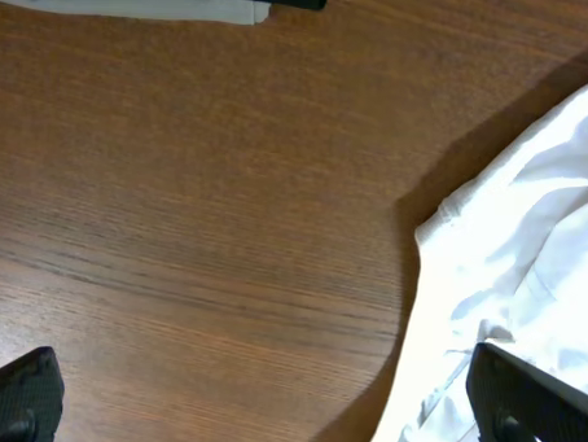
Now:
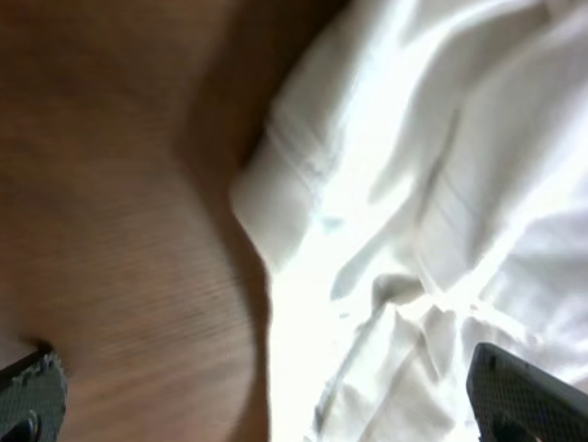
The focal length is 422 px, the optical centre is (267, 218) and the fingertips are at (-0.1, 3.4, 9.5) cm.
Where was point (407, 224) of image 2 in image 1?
[508, 292]
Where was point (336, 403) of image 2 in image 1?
[435, 408]
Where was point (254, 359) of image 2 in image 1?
[395, 339]
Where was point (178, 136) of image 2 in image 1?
[396, 205]
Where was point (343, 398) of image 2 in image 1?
[442, 407]
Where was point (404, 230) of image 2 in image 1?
[506, 294]
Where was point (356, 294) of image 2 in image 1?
[467, 321]
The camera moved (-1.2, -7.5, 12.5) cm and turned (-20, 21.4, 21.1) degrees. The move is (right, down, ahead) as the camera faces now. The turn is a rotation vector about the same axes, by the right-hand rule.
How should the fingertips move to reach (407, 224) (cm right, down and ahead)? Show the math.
Same point in image 1: (508, 292)
Lens distortion: small
Corrected for the turn = (508, 292) rotated by (20, -21.4, -21.1) degrees = (318, 89)
Shift in y = 89 − 224 = -135 px
Pixels from centre = 89 − 218 = -129 px
Depth = (focal length × move down − pixels from centre × move ahead) ÷ shift = (422 × (-7.5) − (-129) × 12.5) ÷ (-135) = (-3165 − (-1612.5)) ÷ (-135) = -1552.5 ÷ (-135) = 11.5 cm
Right of the camera = (x − centre x) × depth ÷ focal length = (407 − 267) × 11.5 ÷ 422 = 3.8 cm
Down from the camera = (y − centre y) × depth ÷ focal length = (224 − 218) × 11.5 ÷ 422 = 0.2 cm
From the fingertips = (right, down, depth) − fingertips = (3.8, 0.2, 11.5) − (-0.1, 3.4, 9.5) = (3.9, -3.2, 2.0) cm
Between the fingers? no
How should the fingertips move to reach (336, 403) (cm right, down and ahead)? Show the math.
Same point in image 1: (435, 408)
Lens distortion: small
Corrected for the turn = (435, 408) rotated by (20, -21.4, -21.1) degrees = (289, 208)
Shift in y = 208 − 403 = -195 px
Pixels from centre = 208 − 218 = -10 px
Depth = (focal length × move down − pixels from centre × move ahead) ÷ shift = (422 × (-7.5) − (-10) × 12.5) ÷ (-195) = (-3165 − (-125)) ÷ (-195) = -3040 ÷ (-195) = 15.6 cm
Right of the camera = (x − centre x) × depth ÷ focal length = (336 − 267) × 15.6 ÷ 422 = 2.6 cm
Down from the camera = (y − centre y) × depth ÷ focal length = (403 − 218) × 15.6 ÷ 422 = 6.8 cm
From the fingertips = (right, down, depth) − fingertips = (2.6, 6.8, 15.6) − (-0.1, 3.4, 9.5) = (2.7, 3.4, 6.1) cm
Between the fingers? no
